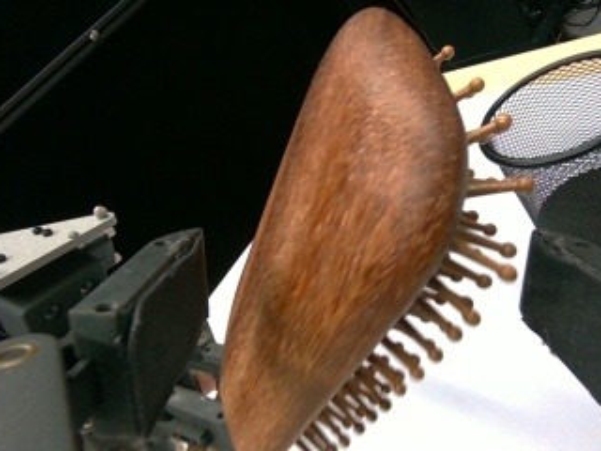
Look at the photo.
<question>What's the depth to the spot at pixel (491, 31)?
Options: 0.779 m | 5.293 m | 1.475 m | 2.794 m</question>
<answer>1.475 m</answer>
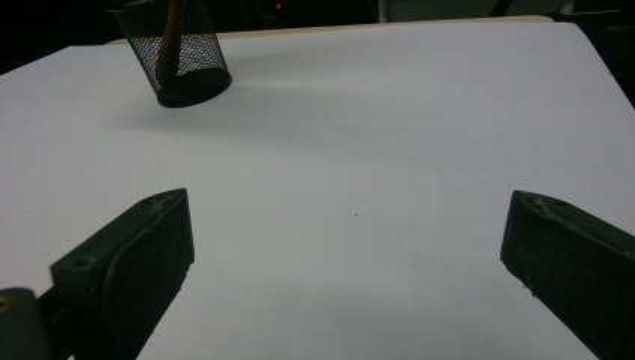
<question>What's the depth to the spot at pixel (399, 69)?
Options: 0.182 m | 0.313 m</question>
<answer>0.313 m</answer>
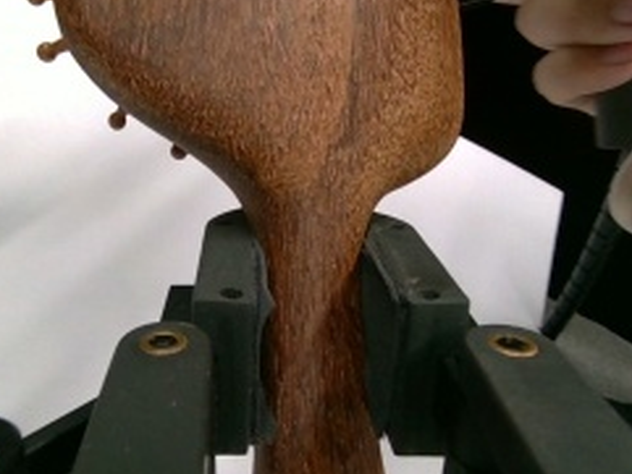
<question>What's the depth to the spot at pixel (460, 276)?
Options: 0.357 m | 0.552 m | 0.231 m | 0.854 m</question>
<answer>0.357 m</answer>
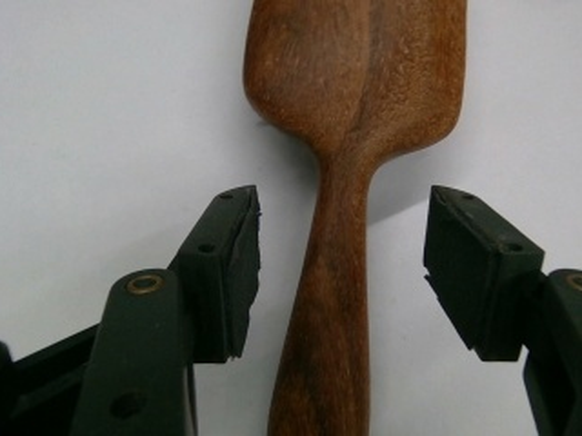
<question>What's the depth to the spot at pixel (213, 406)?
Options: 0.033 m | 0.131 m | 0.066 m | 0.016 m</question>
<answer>0.131 m</answer>
